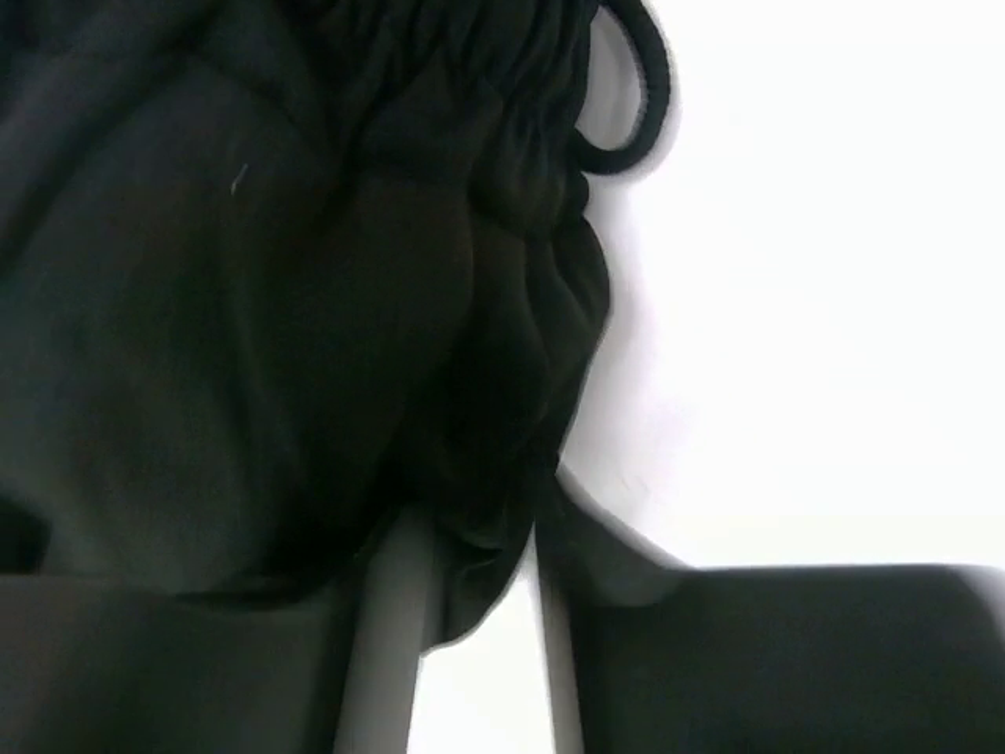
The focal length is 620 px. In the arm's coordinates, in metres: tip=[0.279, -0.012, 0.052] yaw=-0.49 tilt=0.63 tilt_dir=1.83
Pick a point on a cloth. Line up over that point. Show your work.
Cloth: at (487, 550)
Spot straight below the gripper: (483, 457)
Gap right in the picture ≈ 0.009 m
Gap up in the picture ≈ -0.012 m
Picture right, in the arm's axes = (cos(yaw), sin(yaw)) = (cos(-0.49), sin(-0.49)) = (0.882, -0.471)
Picture up, in the arm's axes = (-sin(yaw), cos(yaw)) = (0.471, 0.882)
Move = gap right × picture right + gap up × picture up = 0.009 × (0.882, -0.471) + (-0.012) × (0.471, 0.882) = (0.002, -0.015) m
New position = tip + move = (0.279, -0.012) + (0.002, -0.015) = (0.281, -0.027) m
Length of the move = √(0.002² + (-0.015)²) = 0.015 m
Lined up before moving (within 0.02 m)? 0.015 < 0.02, so yes
